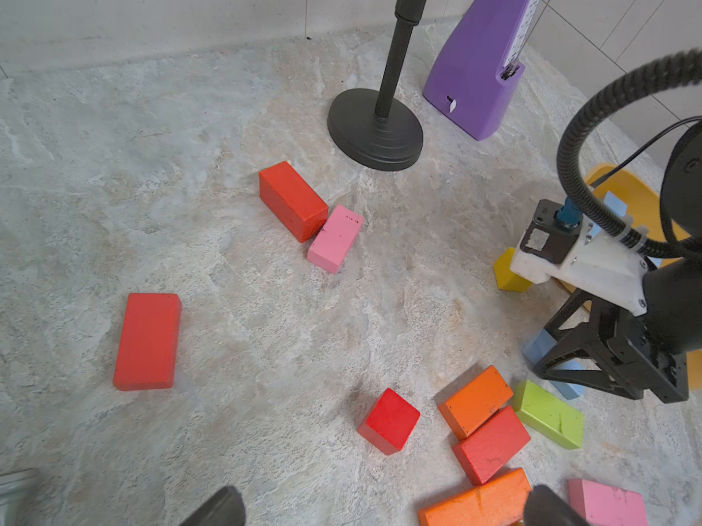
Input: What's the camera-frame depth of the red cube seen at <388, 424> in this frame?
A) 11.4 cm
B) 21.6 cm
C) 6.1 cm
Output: B
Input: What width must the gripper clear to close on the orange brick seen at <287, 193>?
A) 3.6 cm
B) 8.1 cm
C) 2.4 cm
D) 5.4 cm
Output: A
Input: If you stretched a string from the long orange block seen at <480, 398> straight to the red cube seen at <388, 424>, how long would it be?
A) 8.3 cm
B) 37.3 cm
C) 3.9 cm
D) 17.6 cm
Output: A
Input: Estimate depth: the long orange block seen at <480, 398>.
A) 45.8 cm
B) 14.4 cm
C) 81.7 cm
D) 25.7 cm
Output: D
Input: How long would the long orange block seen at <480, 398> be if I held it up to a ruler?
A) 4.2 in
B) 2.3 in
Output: B
